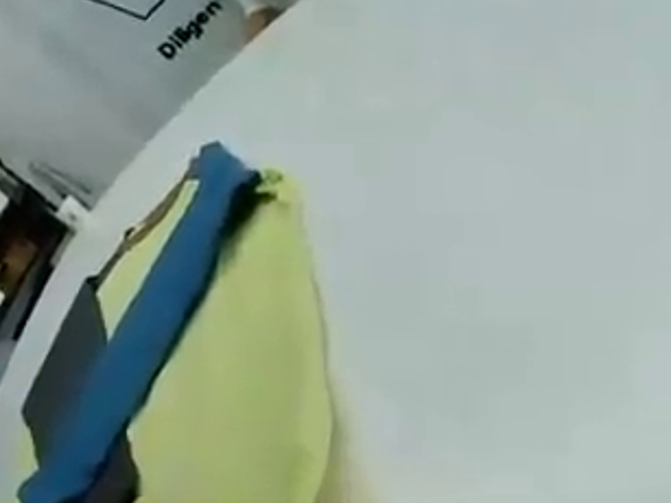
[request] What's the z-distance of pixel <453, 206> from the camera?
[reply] approximately 17.8 cm
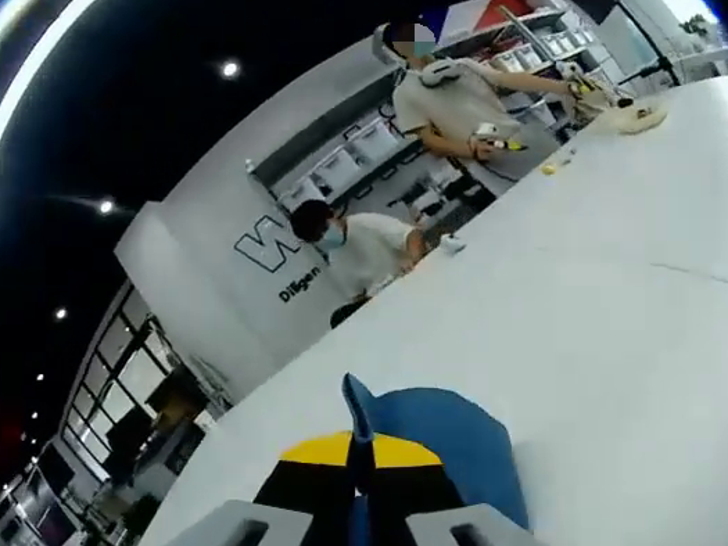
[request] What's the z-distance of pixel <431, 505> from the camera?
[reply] approximately 6.0 cm
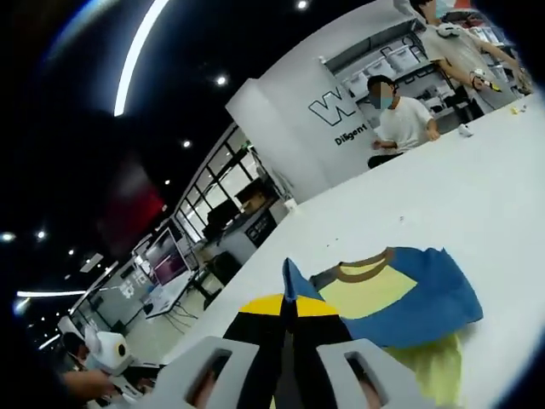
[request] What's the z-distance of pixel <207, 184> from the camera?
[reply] approximately 480.7 cm
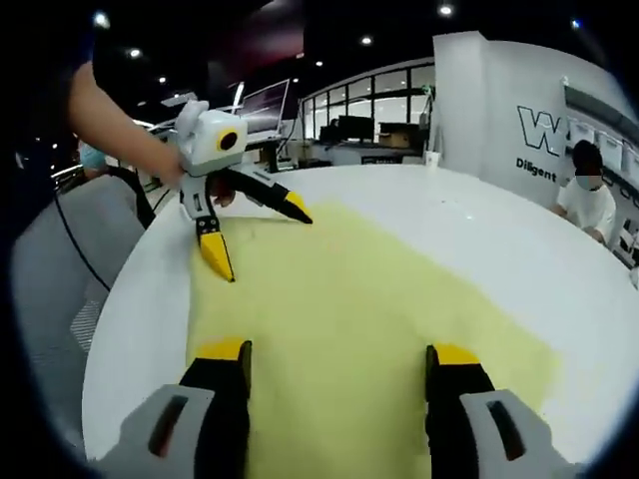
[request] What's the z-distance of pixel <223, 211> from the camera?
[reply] approximately 36.8 cm
